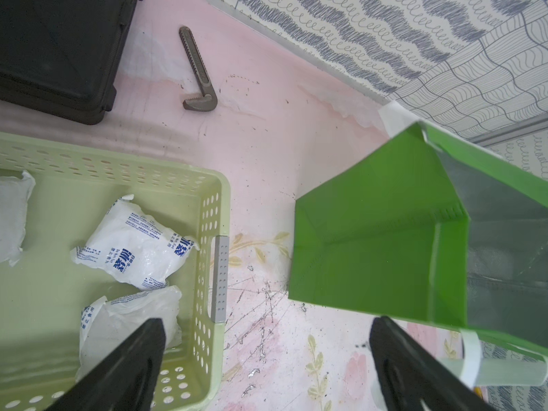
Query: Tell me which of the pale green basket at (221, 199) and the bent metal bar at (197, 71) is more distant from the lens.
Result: The bent metal bar.
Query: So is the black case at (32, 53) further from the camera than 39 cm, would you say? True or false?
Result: False.
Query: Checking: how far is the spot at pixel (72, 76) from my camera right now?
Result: Approx. 21.3 cm.
